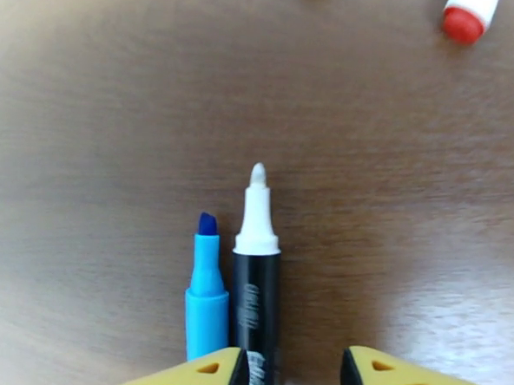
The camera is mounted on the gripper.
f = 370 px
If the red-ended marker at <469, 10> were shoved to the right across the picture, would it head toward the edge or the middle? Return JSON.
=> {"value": "the edge"}
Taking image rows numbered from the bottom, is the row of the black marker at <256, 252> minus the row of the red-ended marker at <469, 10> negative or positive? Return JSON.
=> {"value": "negative"}
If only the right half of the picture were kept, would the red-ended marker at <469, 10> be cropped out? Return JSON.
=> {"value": "no"}
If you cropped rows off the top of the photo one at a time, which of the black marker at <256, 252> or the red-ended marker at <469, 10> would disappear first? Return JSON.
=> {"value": "the red-ended marker"}
